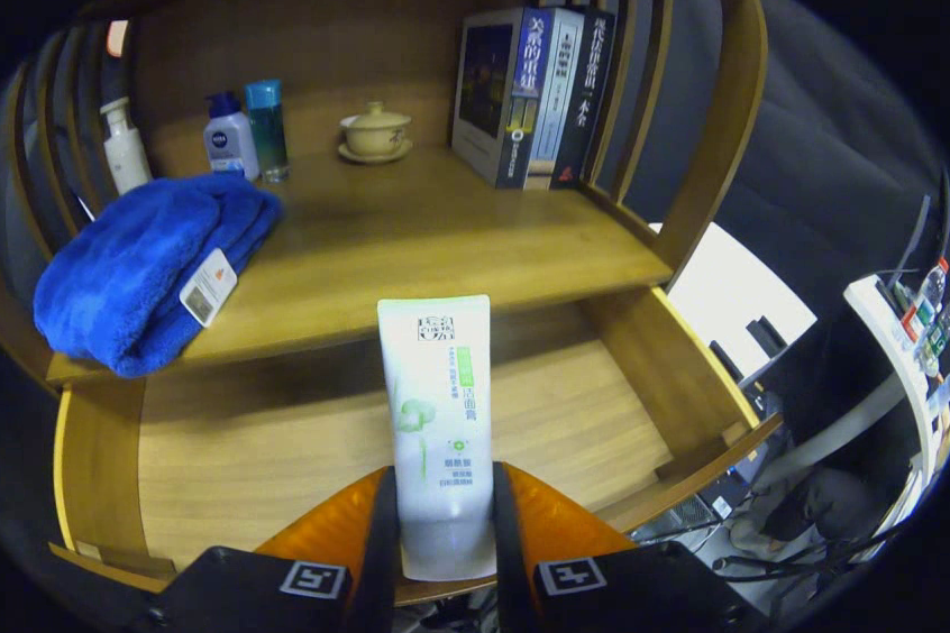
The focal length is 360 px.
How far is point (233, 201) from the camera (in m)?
0.219
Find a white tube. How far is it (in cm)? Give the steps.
Position in the image: (434, 331)
Opposite edges: (395, 441), (490, 436)
Size in pixels = sqrt((490 - 395)^2 + (441 - 436)^2) = 95 px
True size: about 3.4 cm
Depth = focal length * true size / size in pixels = 360 * 3.4 / 95 = 12.9 cm
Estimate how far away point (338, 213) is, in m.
0.304
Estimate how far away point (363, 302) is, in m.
0.228
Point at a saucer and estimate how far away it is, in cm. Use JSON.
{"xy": [404, 148], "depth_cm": 40.7}
